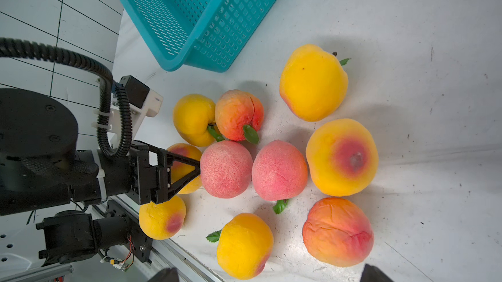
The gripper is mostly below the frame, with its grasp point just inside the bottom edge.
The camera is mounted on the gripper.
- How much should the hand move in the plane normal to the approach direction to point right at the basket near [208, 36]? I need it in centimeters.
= 8.1 left, 12.1 up
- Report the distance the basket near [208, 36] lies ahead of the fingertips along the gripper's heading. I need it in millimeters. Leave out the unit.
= 236
